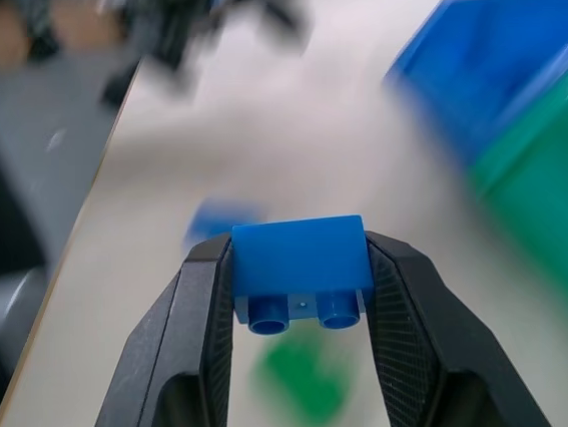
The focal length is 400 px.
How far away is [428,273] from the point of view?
0.074 m

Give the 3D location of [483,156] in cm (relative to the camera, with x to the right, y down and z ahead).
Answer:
(8.9, -2.5, 17.7)

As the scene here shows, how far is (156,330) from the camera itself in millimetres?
64

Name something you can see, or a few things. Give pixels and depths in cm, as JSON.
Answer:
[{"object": "blue block", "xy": [300, 266], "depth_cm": 9.1}]

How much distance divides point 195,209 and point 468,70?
0.204 meters

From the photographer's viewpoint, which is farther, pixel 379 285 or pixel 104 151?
pixel 104 151

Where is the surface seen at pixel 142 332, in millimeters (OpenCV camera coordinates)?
(-23, 19, 64)

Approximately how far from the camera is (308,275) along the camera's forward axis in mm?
90

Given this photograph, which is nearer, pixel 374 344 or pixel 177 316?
pixel 177 316

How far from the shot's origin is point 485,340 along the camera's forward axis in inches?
2.40

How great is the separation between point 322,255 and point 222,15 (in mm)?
228

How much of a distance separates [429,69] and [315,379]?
206 mm

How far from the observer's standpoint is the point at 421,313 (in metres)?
0.065

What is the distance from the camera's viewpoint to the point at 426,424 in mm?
62

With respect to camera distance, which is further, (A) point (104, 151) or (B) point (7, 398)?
(A) point (104, 151)

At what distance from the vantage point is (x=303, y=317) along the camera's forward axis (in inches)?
3.88

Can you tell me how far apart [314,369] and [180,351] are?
0.329ft

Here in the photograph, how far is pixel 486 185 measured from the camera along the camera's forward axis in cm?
17.3
